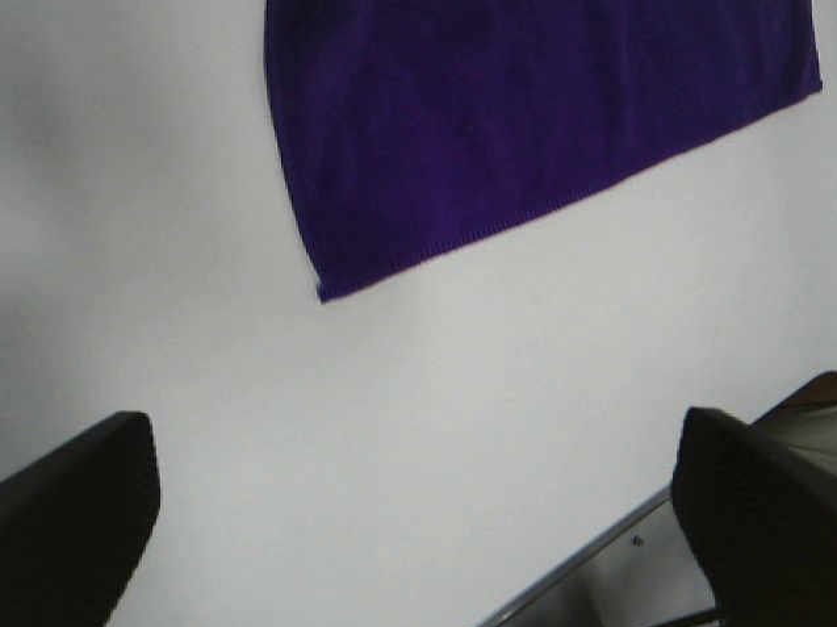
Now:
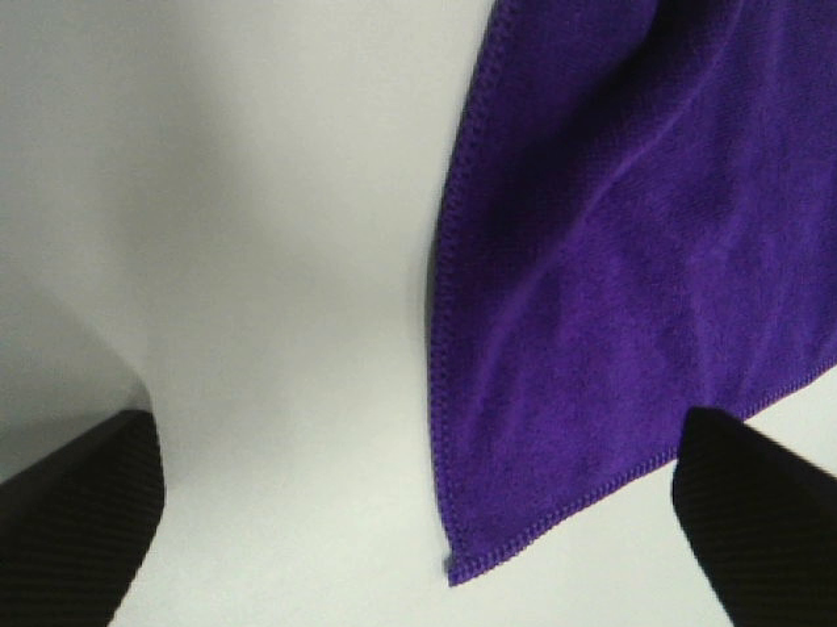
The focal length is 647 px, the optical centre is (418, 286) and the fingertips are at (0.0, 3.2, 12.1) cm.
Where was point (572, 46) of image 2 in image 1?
out of view
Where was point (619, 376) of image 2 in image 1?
[431, 160]
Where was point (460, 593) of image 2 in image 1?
[330, 310]
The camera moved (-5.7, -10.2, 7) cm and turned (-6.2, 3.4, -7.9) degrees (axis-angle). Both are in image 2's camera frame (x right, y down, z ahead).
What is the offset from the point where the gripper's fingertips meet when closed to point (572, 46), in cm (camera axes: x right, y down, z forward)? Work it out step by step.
In image 1: out of view, so can't triangulate
Depth by eye ≈ 13.9 cm
Right of the camera = (x - centre x) * depth / focal length = (572 - 418) * 13.9 / 647 = 3.3 cm
Down from the camera = (y - centre y) * depth / focal length = (46 - 286) * 13.9 / 647 = -5.2 cm
Offset = (right, down, depth) - fingertips = (3.3, -5.2, 13.9) - (0.0, 3.2, 12.1) = (3.3, -8.4, 1.8) cm
Between the fingers? no
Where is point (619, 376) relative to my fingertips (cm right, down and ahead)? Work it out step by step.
In image 1: (431, 160)
Lens distortion: small
Without the rotation = (431, 160) rotated by (6.2, -3.4, 7.9) degrees = (415, 86)
Disparity in y = 86 - 376 = -290 px
Pixels from centre = 86 - 286 = -200 px
Depth = (focal length * move down - pixels from centre * move ahead) / disparity = (647 * (-10.2) - (-200) * 7) / (-290) = (-6599.4 - (-1400)) / (-290) = -5199.4 / (-290) = 17.9 cm
Right of the camera = (x - centre x) * depth / focal length = (619 - 418) * 17.9 / 647 = 5.6 cm
Down from the camera = (y - centre y) * depth / focal length = (376 - 286) * 17.9 / 647 = 2.5 cm
Offset = (right, down, depth) - fingertips = (5.6, 2.5, 17.9) - (0.0, 3.2, 12.1) = (5.6, -0.7, 5.8) cm
Between the fingers? no
